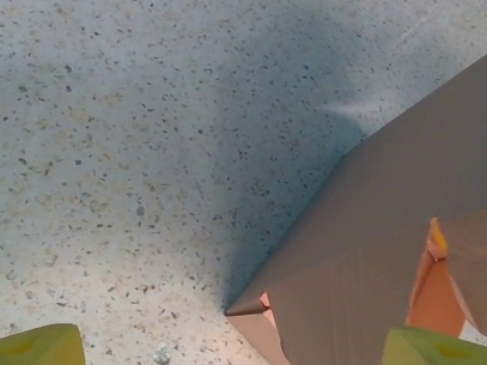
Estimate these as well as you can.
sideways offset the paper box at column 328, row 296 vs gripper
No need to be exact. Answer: right by 4cm
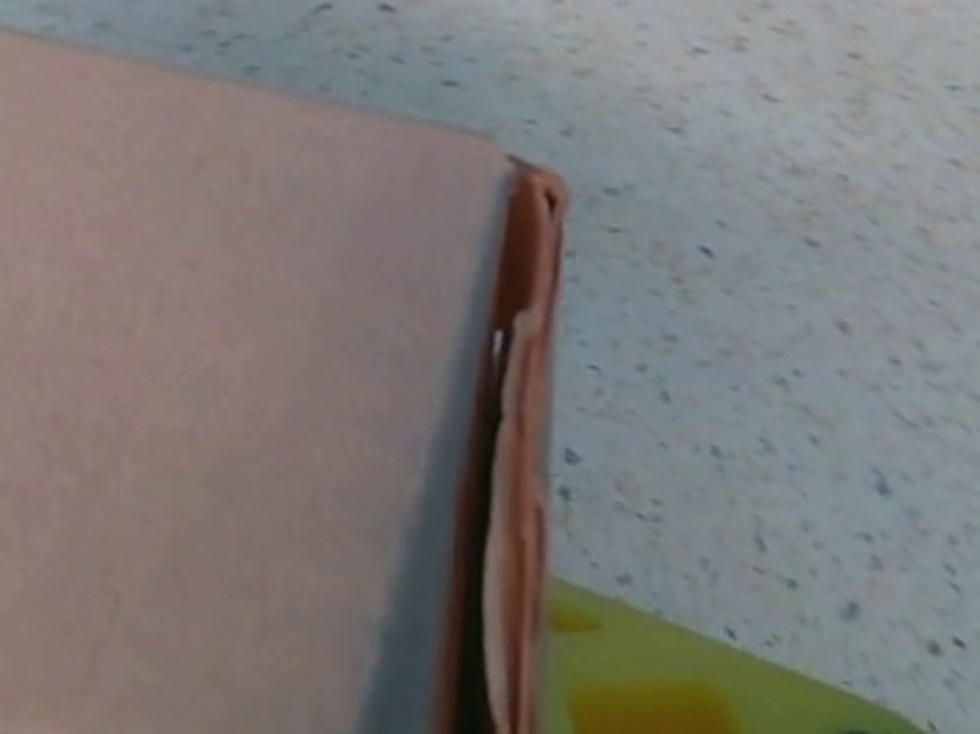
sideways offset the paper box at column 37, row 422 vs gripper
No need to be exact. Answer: left by 3cm
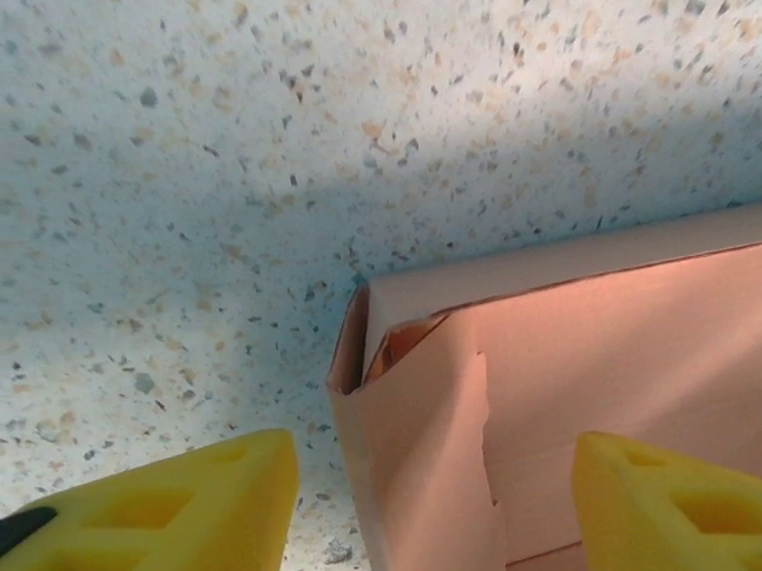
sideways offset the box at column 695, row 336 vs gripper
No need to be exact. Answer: right by 7cm
